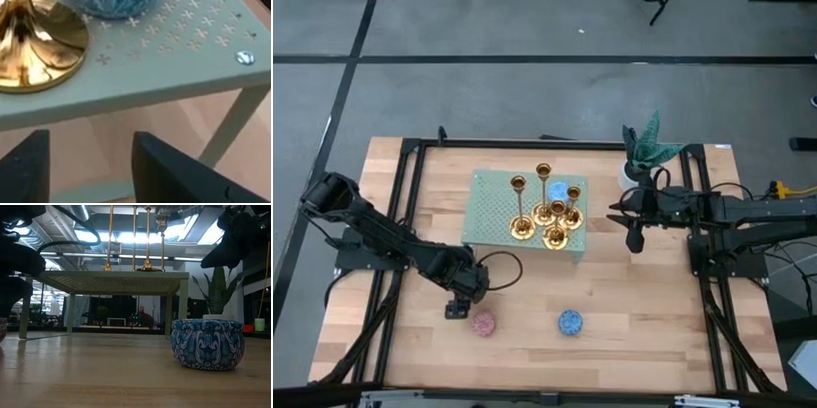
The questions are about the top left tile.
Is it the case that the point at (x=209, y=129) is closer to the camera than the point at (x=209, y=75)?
No.

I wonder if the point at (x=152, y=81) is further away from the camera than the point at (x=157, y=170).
Yes.

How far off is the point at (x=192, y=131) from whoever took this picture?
34.6 cm.

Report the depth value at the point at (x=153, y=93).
18.9 cm.

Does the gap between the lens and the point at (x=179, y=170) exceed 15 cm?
No.

